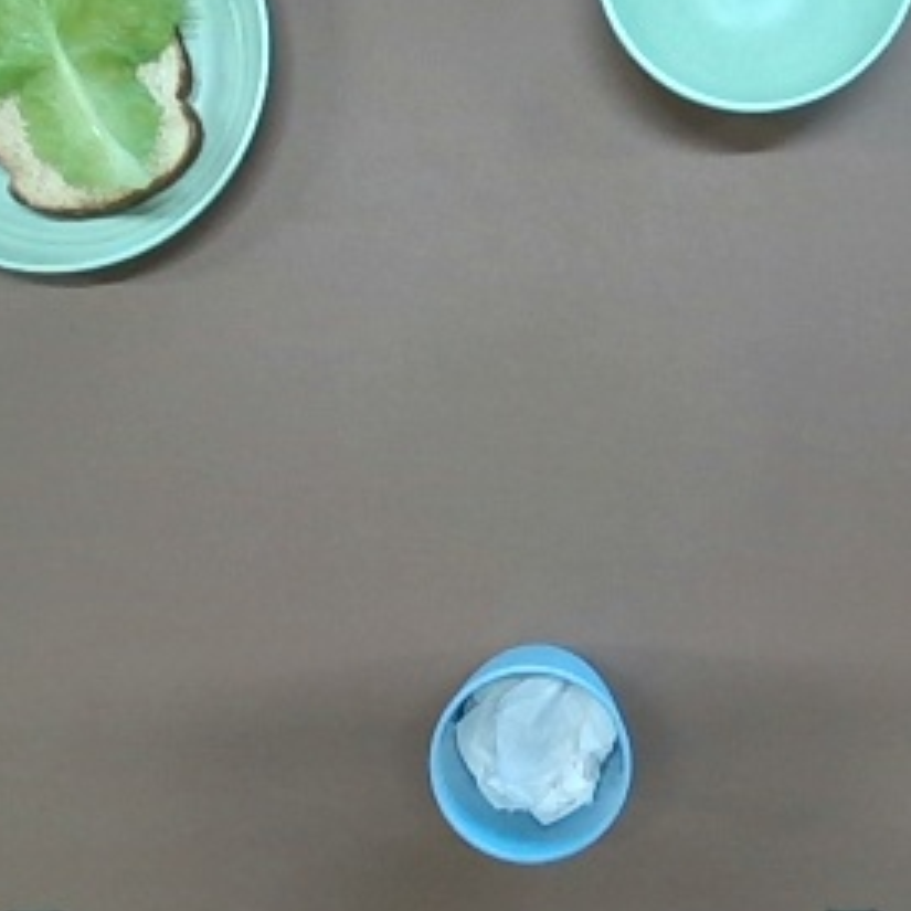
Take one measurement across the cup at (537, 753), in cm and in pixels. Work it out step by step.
Physical size ~ 8.4 cm
Opposite edges: (432, 753), (631, 753)
Size in the image = 631 - 432 = 199 px
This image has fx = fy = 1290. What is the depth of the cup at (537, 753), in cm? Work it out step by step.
Depth = focal length * physical size / size in the image = 1290 * 8.4 / 199 = 54.5 cm
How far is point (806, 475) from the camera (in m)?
0.594
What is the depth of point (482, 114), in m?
0.591
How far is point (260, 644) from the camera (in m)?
0.607
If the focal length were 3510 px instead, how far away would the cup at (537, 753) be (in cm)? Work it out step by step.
Depth = focal length * physical size / size in the image = 3510 * 8.4 / 199 = 148.2 cm
